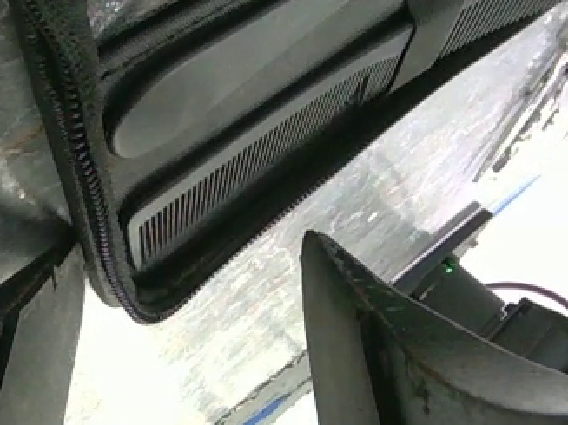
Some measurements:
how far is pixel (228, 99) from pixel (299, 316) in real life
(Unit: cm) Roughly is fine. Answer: Roughly 25 cm.
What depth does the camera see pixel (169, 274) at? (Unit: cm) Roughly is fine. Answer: Roughly 17 cm.
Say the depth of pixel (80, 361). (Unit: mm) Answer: Roughly 195 mm.
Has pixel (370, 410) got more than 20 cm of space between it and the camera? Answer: No.
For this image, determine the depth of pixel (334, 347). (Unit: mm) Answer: Roughly 115 mm.
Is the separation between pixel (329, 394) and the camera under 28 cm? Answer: Yes.
